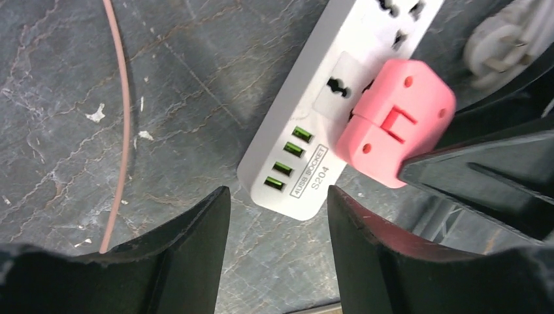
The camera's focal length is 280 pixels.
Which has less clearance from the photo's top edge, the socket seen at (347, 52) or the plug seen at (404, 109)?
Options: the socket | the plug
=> the socket
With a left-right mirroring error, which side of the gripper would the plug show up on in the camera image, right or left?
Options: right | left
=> left
